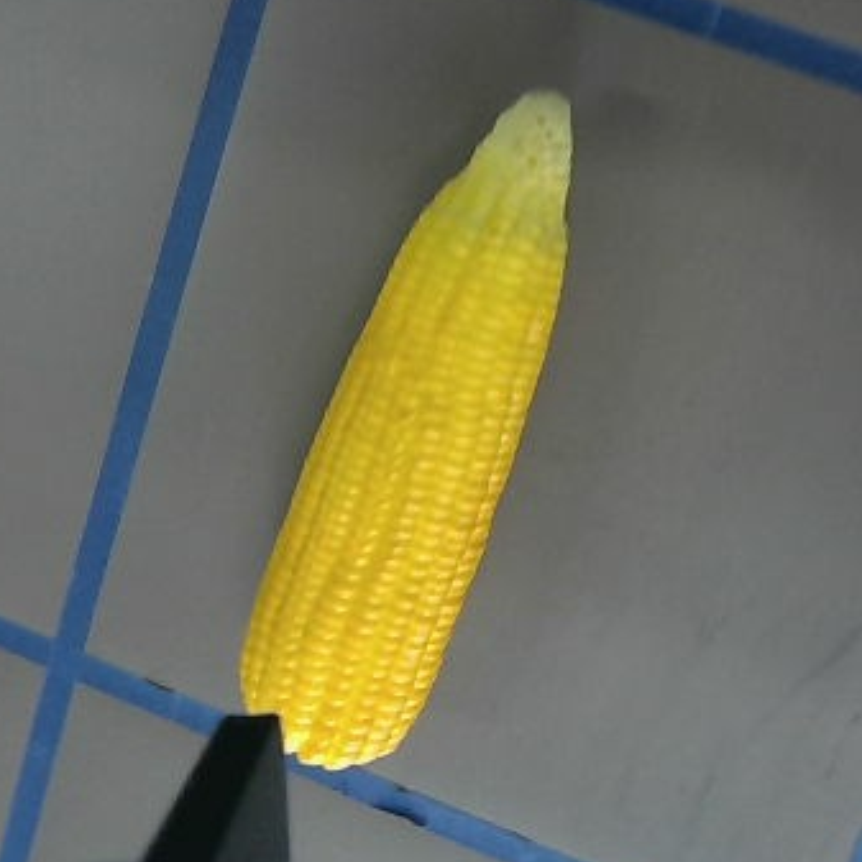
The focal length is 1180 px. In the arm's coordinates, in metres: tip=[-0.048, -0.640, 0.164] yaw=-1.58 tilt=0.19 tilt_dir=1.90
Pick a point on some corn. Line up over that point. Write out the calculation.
Corn: pixel (387, 528)
Going straight down, the gripper lands at: (698, 429)
Error right in the image: about -0.073 m
Error up in the image: about -0.016 m
Image right, in the arm's axes = (cos(yaw), sin(yaw)) = (cos(-1.58), sin(-1.58)) = (-0.009, -1.000)
Image up, in the arm's axes = (-sin(yaw), cos(yaw)) = (1.000, -0.009)
Move = error right * image right + error up * image up = -0.073 * (-0.009, -1.000) + (-0.016) * (1.000, -0.009) = (-0.015, 0.073) m
Target = tip + move = (-0.048, -0.640) + (-0.015, 0.073) = (-0.063, -0.567) m
Length of the move = sqrt((-0.015)^2 + 0.073^2) = 0.075 m
Already lined up (within 0.02 m)? 0.075 >= 0.02, so no
